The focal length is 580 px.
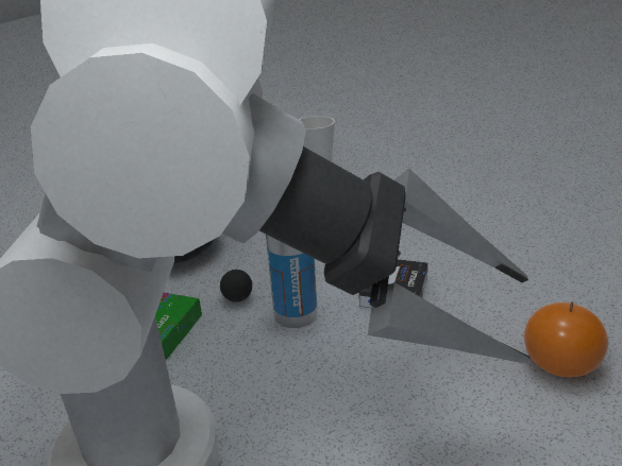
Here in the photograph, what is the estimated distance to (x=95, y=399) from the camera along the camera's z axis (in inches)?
15.96

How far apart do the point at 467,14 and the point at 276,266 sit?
207.3cm

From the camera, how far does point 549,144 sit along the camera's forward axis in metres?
1.100

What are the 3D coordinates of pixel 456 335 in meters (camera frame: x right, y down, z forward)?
(0.091, 0.065, 0.374)

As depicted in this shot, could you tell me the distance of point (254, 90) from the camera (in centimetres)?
34.8

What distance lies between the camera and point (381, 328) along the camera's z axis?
1.143 ft

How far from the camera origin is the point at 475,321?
0.656 m

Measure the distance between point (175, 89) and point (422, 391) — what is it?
1.338 ft

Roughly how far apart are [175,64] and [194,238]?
8.8cm

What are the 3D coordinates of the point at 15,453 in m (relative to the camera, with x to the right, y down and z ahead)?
(-0.270, 0.202, 0.514)

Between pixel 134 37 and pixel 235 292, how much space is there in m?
0.445

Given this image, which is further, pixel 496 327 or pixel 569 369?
pixel 496 327

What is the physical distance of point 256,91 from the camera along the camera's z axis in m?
0.356

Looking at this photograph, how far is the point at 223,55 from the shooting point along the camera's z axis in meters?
0.277

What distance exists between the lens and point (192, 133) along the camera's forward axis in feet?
0.895
